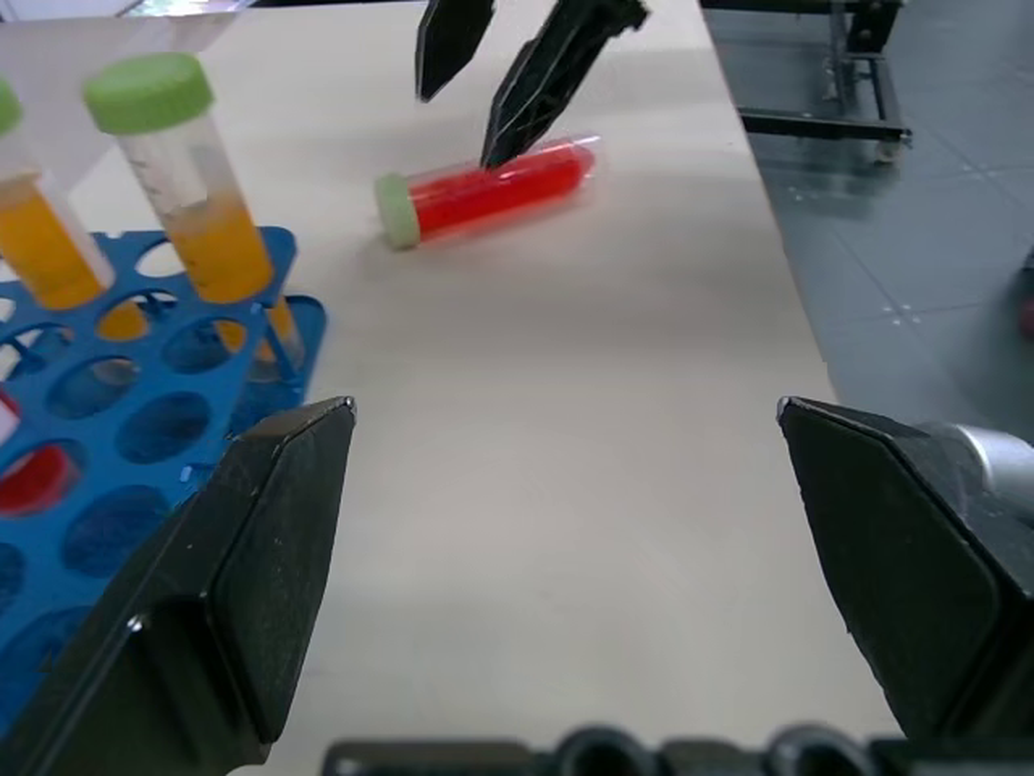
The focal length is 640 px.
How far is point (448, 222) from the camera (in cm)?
31.1
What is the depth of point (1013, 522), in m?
0.064
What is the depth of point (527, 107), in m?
0.232
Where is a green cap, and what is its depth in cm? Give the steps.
Position in the image: (152, 92)
Edges: (90, 112), (204, 74)
Span in pixels = √((204 - 90)² + (112 - 74)²) = 120 px
True span ≈ 3.3 cm
Depth = focal length × true span / span in pixels = 640 × 3.3 / 120 = 17.6 cm
